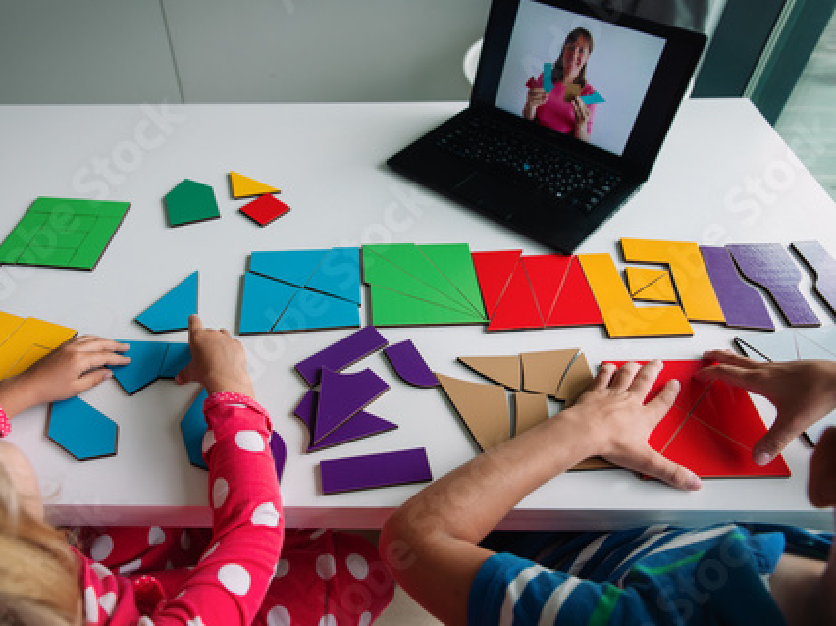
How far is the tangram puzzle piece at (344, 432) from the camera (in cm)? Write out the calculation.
Edges: (306, 449), (397, 425)
Actual span ≈ 11.0 cm
Span in pixels = sqrt((397 - 306)^2 + (449 - 425)^2) = 94 px
Focal length ≈ 630 px
Distance from the camera = focal length * actual span / span in pixels = 630 * 11.0 / 94 = 73.7 cm
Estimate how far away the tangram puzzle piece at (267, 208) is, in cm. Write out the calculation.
Edges: (239, 211), (290, 208)
Actual span ≈ 8.3 cm
Span in pixels = sqrt((290 - 239)^2 + (211 - 208)^2) = 51 px
Distance from the camera = focal length * actual span / span in pixels = 630 * 8.3 / 51 = 102.5 cm
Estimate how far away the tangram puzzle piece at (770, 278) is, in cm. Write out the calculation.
Edges: (742, 244), (818, 326)
Actual span ≈ 15.9 cm
Span in pixels = sqrt((818 - 742)^2 + (326 - 244)^2) = 112 px
Distance from the camera = focal length * actual span / span in pixels = 630 * 15.9 / 112 = 89.4 cm
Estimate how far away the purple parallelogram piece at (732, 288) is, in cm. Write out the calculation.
Edges: (700, 246), (773, 329)
Actual span ≈ 15.3 cm
Span in pixels = sqrt((773 - 700)^2 + (329 - 246)^2) = 111 px
Distance from the camera = focal length * actual span / span in pixels = 630 * 15.3 / 111 = 86.8 cm
